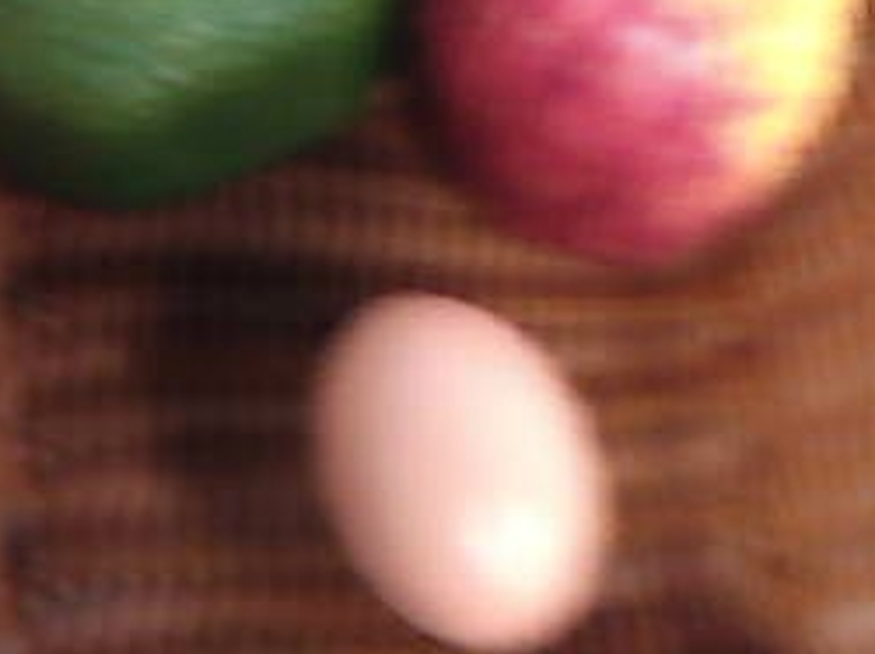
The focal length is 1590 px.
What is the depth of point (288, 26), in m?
0.248
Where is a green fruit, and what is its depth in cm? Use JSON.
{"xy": [162, 8], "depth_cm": 23.7}
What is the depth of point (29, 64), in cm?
23.5
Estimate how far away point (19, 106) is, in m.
0.239
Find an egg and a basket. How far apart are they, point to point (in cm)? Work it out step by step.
Egg: at (460, 456), depth ≈ 24.8 cm
Basket: at (29, 613), depth ≈ 25.5 cm
Offset across the image ≈ 7.4 cm
Depth offset = 25.5 − 24.8 = 0.7 cm
Total distance = √(offset across the image² + depth offset²) = √(7.4² + 0.7²) = 7.4 cm
